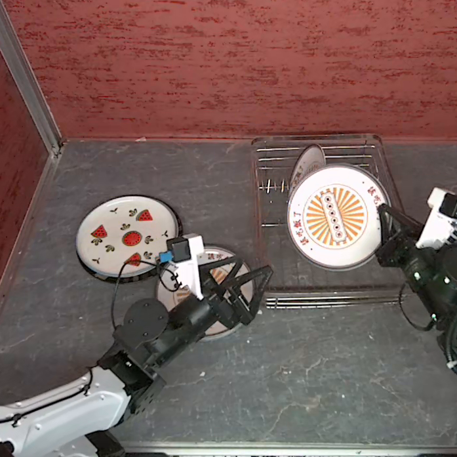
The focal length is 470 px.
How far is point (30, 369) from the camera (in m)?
0.867
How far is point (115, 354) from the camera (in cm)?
66.1
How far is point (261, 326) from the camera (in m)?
0.925
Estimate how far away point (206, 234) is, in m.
1.079
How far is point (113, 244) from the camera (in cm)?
100.6
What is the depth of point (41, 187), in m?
1.215
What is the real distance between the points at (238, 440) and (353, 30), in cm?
83.0
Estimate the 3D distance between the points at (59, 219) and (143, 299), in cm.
56.4
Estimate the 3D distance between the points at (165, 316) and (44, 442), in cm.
18.3
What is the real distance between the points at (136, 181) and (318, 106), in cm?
49.1
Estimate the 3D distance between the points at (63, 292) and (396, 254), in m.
0.670
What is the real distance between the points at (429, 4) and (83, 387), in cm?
93.1
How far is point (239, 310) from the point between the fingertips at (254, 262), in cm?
10.3
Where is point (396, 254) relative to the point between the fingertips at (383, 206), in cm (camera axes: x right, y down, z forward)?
0.0, 6.9, -7.8
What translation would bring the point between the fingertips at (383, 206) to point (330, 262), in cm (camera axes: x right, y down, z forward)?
-8.6, 9.6, 1.5
